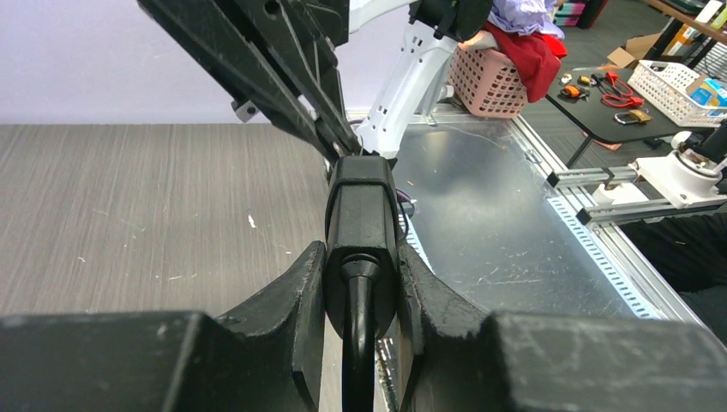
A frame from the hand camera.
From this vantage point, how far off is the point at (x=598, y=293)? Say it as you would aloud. twenty-six inches
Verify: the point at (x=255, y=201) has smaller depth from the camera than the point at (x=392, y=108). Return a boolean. false
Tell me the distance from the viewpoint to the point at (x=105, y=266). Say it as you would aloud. twenty-one inches
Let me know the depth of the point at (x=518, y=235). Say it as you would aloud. twenty-eight inches
